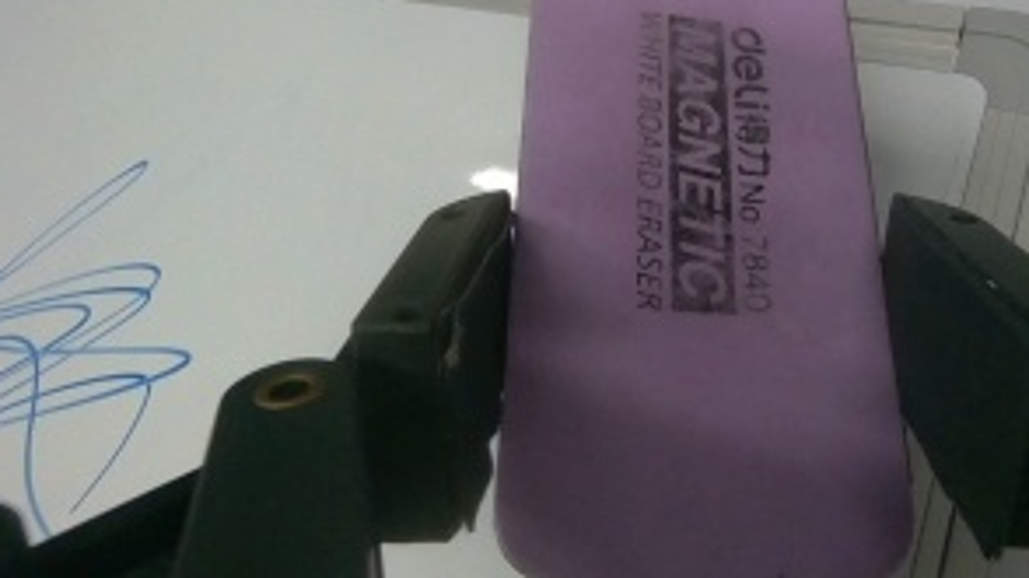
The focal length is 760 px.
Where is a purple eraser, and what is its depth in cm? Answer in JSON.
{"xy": [701, 450], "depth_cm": 8.6}
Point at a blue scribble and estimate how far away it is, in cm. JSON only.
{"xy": [33, 362], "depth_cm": 20.6}
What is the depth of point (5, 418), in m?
0.200
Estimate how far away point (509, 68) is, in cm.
20.4
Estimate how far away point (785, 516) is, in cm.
8.4
